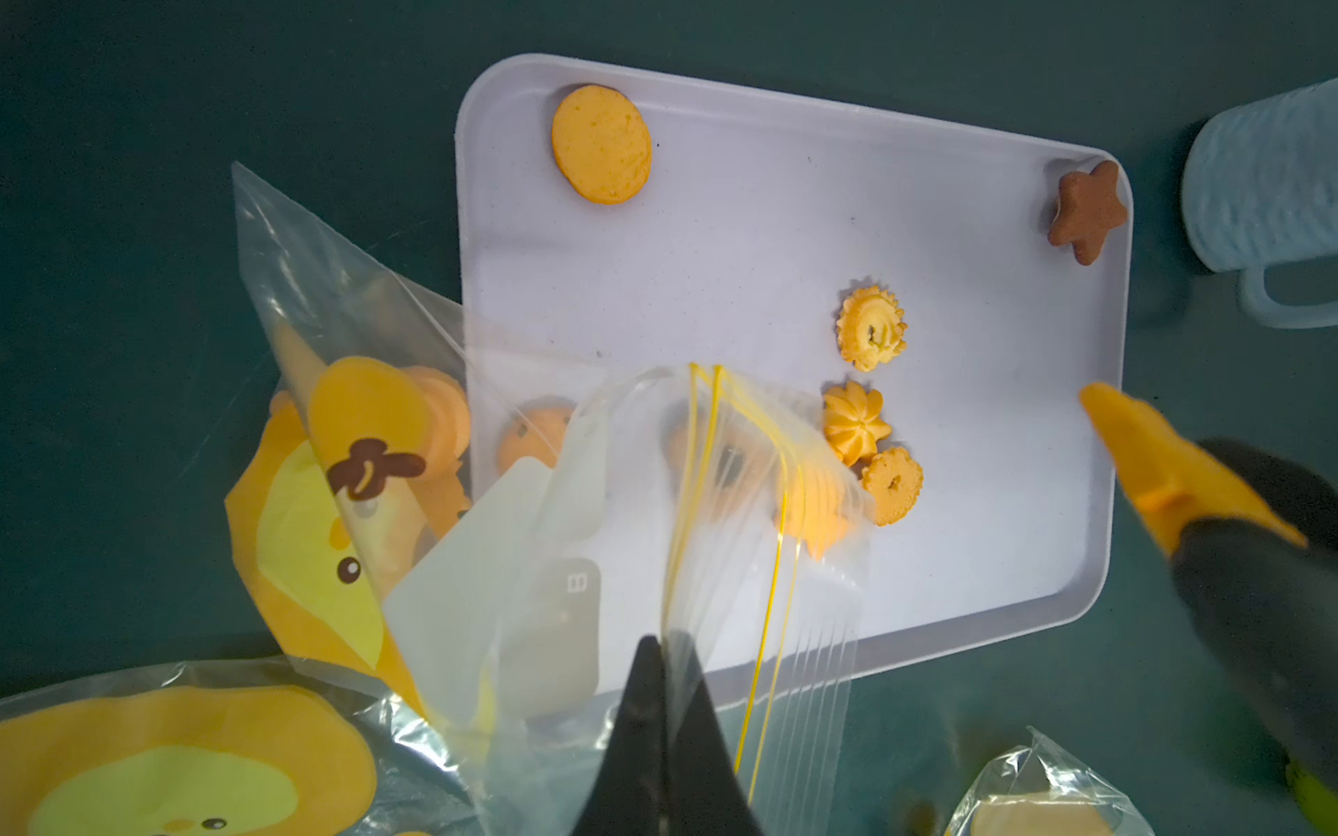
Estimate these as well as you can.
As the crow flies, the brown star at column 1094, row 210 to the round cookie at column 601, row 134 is 11.0 inches.
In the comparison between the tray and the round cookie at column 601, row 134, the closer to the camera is the round cookie.
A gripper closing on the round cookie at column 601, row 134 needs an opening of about 1.6 inches.
